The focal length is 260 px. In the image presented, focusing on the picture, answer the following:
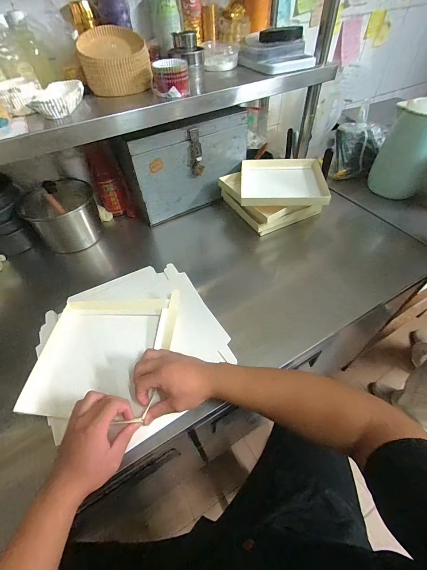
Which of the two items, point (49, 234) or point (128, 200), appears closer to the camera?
point (49, 234)

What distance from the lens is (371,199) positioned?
90.7cm

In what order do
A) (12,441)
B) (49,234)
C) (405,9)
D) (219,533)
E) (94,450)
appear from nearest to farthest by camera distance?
1. (94,450)
2. (219,533)
3. (49,234)
4. (405,9)
5. (12,441)

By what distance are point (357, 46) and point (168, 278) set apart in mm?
1194

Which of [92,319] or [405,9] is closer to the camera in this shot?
[92,319]

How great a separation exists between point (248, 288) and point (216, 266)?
0.16 m

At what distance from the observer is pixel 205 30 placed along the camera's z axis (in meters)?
0.72

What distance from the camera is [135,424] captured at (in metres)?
0.42

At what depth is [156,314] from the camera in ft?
1.82

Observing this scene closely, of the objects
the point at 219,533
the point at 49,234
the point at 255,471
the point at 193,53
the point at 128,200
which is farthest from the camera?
the point at 128,200

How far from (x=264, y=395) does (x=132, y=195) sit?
69.5cm

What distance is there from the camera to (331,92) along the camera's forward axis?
33.29 inches

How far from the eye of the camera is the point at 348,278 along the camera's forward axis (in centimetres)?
118.5

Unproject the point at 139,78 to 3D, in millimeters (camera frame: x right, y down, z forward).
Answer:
(-168, -464, 588)

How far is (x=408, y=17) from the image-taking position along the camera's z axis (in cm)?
103.7

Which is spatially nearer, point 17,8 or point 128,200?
point 17,8

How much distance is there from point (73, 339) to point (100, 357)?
2.94 inches

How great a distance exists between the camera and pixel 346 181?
0.97 meters

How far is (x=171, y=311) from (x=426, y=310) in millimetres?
1401

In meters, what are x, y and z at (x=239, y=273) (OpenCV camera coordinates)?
(0.103, -0.046, 1.053)

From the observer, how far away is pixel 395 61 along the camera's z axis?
1167mm

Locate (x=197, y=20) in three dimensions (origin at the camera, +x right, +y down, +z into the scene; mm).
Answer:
(-42, -689, 679)

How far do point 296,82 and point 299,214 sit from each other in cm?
37.5
